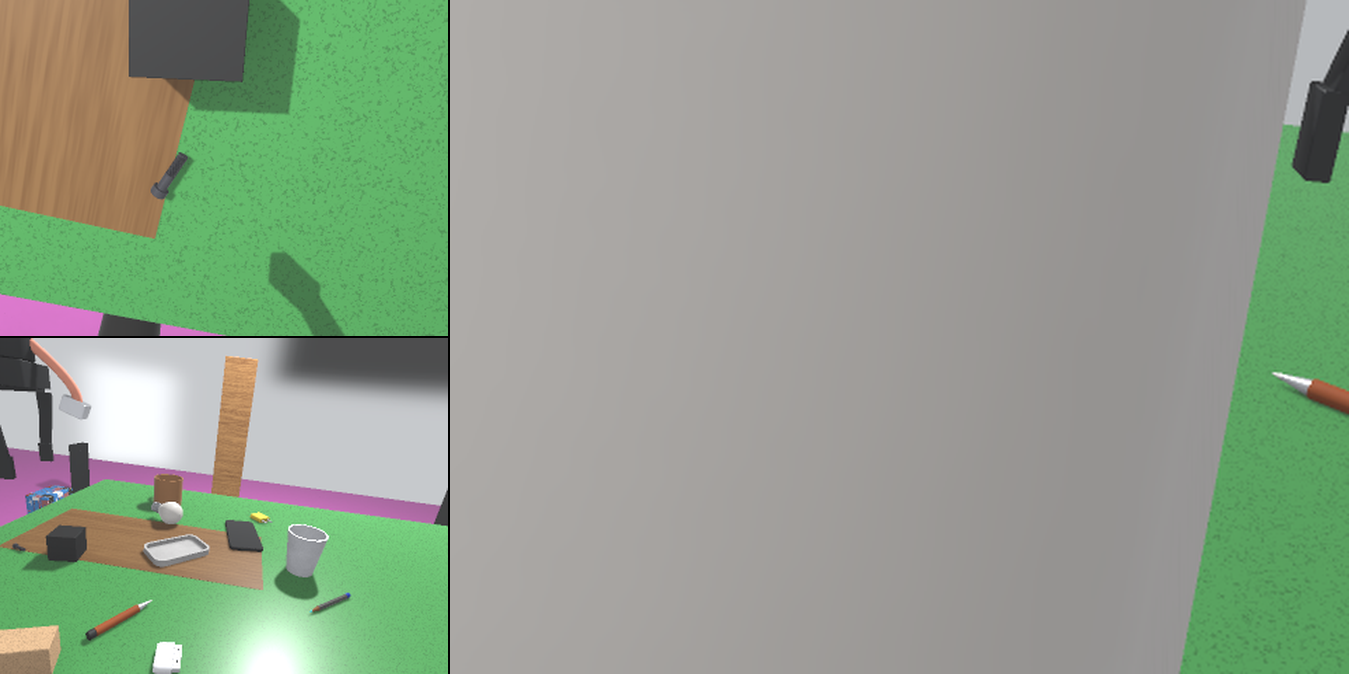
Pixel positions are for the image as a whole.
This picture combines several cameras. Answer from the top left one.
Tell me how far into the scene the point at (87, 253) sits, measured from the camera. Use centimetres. 28.6 cm
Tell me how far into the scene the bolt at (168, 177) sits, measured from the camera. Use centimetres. 26.2 cm
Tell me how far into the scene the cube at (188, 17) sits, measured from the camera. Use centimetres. 19.1 cm
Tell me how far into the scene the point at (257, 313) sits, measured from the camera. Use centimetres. 31.0 cm
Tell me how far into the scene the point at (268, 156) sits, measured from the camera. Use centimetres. 26.9 cm
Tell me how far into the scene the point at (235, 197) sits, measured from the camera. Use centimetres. 27.8 cm
